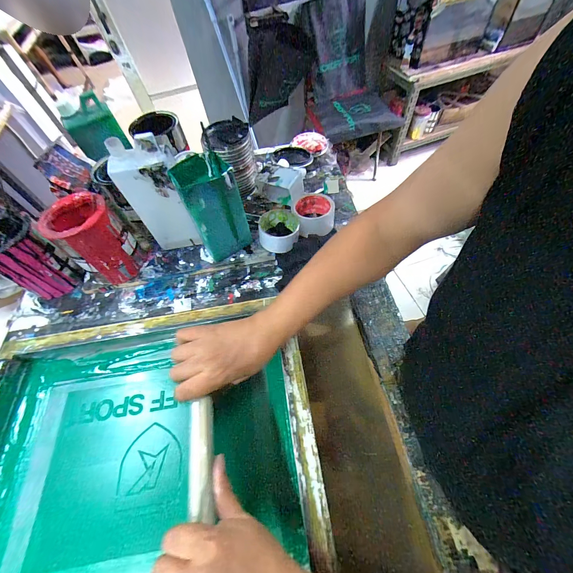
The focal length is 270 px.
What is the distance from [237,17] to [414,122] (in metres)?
1.26

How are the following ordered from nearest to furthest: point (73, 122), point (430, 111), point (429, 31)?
1. point (73, 122)
2. point (429, 31)
3. point (430, 111)

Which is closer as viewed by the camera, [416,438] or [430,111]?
[416,438]

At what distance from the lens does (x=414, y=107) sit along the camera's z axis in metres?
1.73

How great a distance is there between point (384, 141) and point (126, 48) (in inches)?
65.02

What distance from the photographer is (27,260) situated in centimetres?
49.3

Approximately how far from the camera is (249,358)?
34.2 cm

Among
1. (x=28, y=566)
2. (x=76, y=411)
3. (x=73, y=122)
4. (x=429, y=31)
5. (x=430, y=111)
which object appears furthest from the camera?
(x=430, y=111)

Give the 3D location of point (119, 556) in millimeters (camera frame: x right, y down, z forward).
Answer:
(-210, 339, 335)

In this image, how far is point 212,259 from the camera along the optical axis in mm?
560

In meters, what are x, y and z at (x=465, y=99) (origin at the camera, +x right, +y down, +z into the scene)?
(1.178, -1.233, 1.759)

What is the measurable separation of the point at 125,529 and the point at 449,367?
0.49m

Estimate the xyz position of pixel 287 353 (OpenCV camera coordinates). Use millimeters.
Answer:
(1, 105, 417)

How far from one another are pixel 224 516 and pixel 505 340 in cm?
39.5

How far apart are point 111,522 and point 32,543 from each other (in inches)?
3.86

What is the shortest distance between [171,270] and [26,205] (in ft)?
5.42

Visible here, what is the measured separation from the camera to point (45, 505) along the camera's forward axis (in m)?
0.37

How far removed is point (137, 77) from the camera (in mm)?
1592

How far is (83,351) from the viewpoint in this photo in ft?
1.58

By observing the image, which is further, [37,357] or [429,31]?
[429,31]

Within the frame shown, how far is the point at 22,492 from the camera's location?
1.235 ft

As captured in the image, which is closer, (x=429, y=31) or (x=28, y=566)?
(x=28, y=566)

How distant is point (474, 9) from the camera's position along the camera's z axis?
52.79 inches
